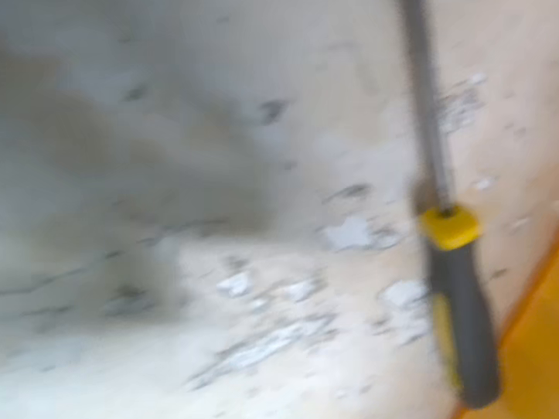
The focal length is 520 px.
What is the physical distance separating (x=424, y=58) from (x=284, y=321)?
0.071 m

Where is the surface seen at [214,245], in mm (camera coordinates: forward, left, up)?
(121, 14, -8)

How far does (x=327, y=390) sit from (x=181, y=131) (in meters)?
0.082

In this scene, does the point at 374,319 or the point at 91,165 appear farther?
the point at 374,319

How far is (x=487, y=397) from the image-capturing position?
0.485 feet

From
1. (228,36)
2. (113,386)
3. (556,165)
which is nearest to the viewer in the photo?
(228,36)

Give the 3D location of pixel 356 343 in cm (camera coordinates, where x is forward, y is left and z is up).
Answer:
(14.6, -2.3, -3.6)

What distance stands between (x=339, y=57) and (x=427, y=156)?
1.40 inches

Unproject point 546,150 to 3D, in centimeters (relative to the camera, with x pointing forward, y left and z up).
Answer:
(14.3, -7.9, 1.6)

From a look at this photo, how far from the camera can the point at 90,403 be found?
0.413 ft

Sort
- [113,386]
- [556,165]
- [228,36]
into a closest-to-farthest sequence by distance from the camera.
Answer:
[228,36] < [113,386] < [556,165]

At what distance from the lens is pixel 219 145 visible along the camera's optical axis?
0.113 m

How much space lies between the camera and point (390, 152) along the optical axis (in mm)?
127

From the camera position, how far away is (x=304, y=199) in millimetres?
124

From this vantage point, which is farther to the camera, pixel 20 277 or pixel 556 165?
pixel 556 165

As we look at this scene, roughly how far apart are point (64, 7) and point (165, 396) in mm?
84

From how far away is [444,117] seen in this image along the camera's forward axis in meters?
0.128

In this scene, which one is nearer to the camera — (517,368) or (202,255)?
(202,255)

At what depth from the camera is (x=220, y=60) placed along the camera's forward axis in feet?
0.350

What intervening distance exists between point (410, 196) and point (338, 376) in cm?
5.3

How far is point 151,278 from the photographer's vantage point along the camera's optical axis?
119 mm

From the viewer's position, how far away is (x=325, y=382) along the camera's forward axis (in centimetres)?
14.7

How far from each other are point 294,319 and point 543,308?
81mm
